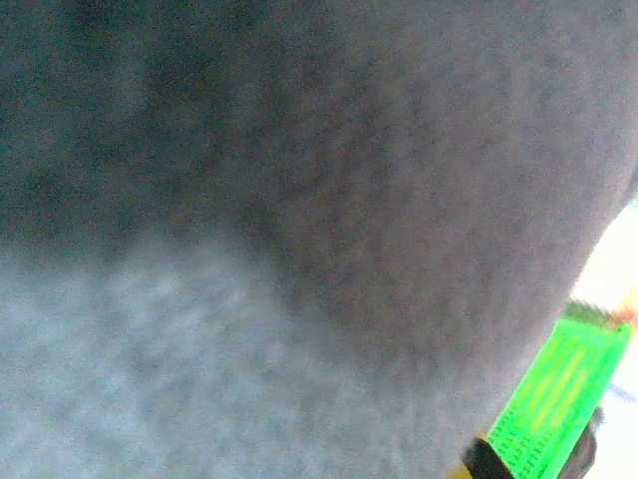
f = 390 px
1. What's the camera depth reading for the spot at pixel <611, 430> (centimetres)? Return JSON.
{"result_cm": 56.3}
2. What's the distance to the spot at pixel <612, 341> from the camera position (centimetres)? Return JSON.
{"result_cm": 40.7}
3. Tell me the distance between the camera and the spot at pixel <603, 347>. Answer in centimetres. Return JSON.
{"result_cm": 40.6}
4. Tell me the distance between the camera and the spot at pixel <614, 334>. Answer in centimetres. Return JSON.
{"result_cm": 41.4}
5. Now find how far the spot at pixel <614, 334> is from the spot at pixel <612, 341>. Answer in centimetres. Return JSON.
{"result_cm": 1.2}
6. how far is the spot at pixel <611, 430> from the spot at pixel <603, 347> in real life
Answer in centimetres. Return JSON.
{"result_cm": 26.1}
